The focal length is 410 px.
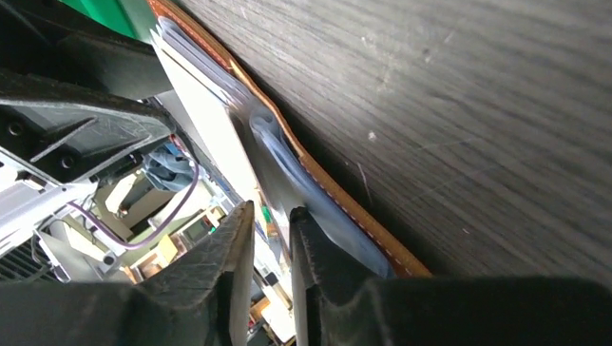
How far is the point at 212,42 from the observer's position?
0.443 ft

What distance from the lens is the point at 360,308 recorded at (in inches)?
1.64

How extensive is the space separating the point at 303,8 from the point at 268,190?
0.309 feet

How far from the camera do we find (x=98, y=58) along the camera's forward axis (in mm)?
203

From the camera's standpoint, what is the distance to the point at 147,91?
0.219m

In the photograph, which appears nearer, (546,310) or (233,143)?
(546,310)

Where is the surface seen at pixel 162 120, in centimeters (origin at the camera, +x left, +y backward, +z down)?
(6.6, -18.3, -2.4)

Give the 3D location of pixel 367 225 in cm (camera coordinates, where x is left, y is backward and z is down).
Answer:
(-1.6, -11.4, 1.4)

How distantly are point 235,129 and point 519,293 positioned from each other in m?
0.127

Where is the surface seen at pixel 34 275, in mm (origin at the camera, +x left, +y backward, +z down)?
(688, -998, 259)

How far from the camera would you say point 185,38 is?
0.144m

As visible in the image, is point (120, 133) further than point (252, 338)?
No

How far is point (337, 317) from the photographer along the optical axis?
0.047m

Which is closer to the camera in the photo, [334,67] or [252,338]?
[334,67]

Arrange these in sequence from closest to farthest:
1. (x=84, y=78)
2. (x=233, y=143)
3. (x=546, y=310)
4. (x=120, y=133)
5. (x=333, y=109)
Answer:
(x=546, y=310) → (x=333, y=109) → (x=233, y=143) → (x=120, y=133) → (x=84, y=78)

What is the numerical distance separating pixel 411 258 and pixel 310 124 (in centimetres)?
4.4

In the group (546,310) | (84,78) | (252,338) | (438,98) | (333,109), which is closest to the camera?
(546,310)

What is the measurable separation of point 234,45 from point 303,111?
34mm

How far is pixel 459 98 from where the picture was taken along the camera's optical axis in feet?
0.190

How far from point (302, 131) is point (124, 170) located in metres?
0.500

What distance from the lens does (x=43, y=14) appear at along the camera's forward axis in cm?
19.1

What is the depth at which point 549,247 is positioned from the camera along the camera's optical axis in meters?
0.063

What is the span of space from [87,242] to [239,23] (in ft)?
3.645
